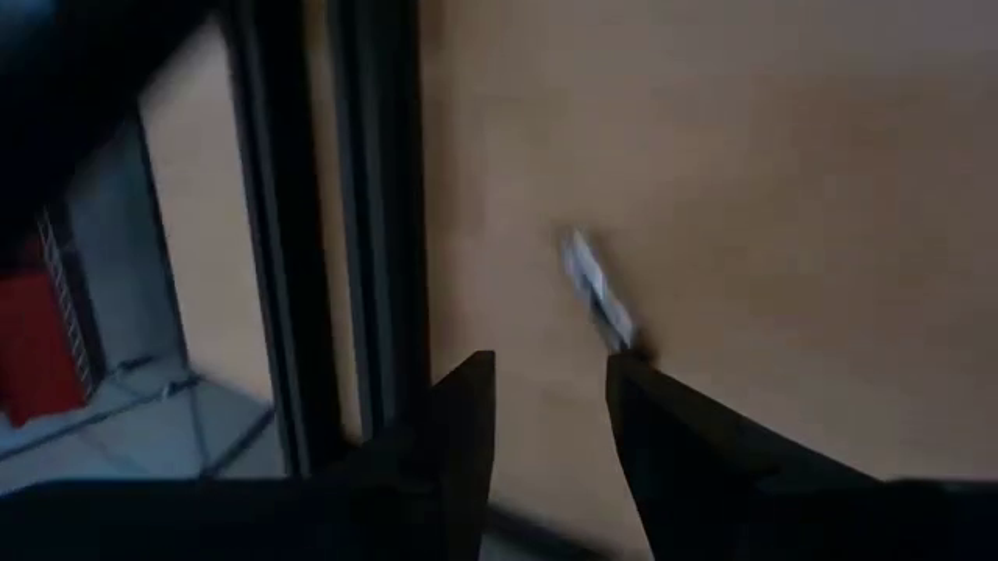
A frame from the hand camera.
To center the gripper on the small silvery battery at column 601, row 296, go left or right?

Right.

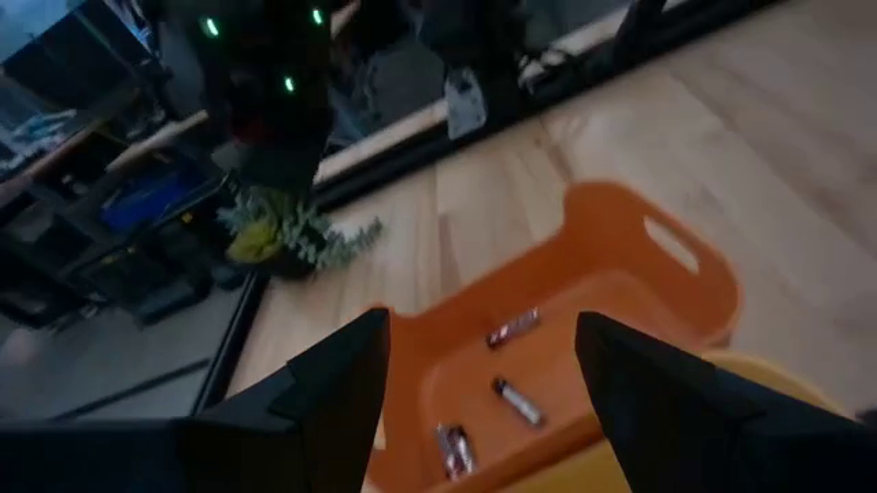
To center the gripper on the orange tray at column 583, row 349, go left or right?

Right.

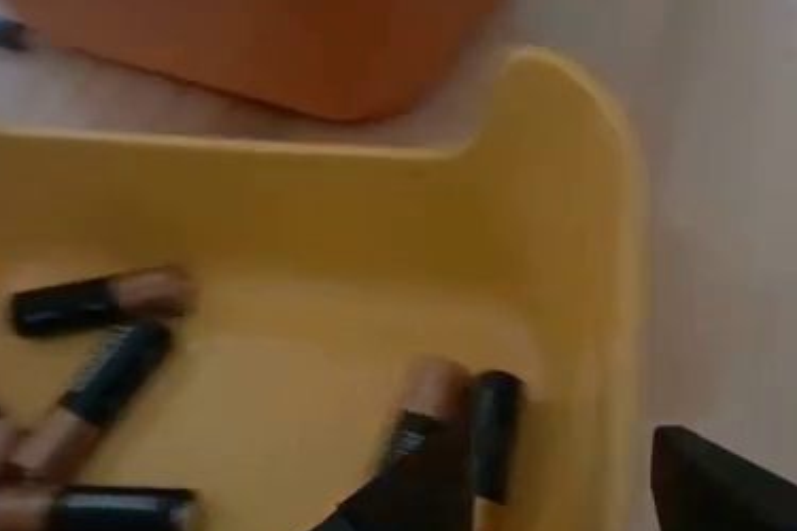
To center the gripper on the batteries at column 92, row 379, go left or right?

Left.

